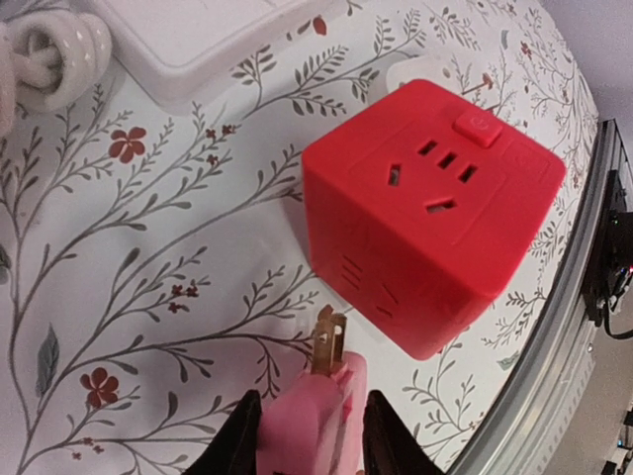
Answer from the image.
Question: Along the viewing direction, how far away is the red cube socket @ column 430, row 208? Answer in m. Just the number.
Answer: 0.073

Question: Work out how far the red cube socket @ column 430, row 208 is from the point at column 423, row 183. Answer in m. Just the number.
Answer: 0.007

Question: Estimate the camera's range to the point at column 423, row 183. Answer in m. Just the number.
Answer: 0.076

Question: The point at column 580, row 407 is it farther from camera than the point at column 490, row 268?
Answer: Yes.

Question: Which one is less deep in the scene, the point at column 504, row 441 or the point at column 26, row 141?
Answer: point at column 26, row 141

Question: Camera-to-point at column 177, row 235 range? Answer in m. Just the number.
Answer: 0.111

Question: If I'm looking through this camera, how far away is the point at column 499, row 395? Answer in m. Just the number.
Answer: 0.187

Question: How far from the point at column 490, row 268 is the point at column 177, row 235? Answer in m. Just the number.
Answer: 0.097

